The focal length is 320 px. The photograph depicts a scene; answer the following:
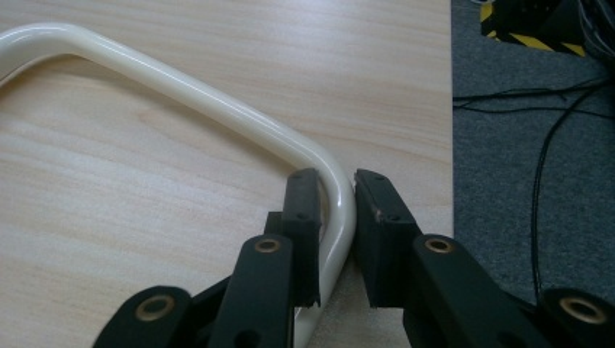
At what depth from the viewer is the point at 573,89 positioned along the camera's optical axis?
1.082m

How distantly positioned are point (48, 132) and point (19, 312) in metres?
0.068

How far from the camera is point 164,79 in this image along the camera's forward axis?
11.2cm

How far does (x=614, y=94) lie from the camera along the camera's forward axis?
107.8 centimetres

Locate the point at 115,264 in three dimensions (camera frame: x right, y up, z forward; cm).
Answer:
(-6.6, -3.1, 10.7)

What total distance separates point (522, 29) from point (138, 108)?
1.461m

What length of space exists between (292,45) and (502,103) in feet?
3.676

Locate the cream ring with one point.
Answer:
(219, 109)

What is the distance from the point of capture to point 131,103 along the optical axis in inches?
5.30

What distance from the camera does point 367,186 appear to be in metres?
0.090

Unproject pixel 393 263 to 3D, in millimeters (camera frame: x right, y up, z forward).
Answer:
(21, -21, 75)

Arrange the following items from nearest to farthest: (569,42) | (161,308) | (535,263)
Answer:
(161,308) < (535,263) < (569,42)

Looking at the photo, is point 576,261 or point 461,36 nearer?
point 576,261

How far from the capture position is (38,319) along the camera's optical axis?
0.099 meters

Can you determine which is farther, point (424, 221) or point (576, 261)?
point (576, 261)

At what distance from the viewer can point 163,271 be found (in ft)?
0.351

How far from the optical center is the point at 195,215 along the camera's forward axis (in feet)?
0.379

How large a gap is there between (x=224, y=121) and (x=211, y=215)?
0.115 feet
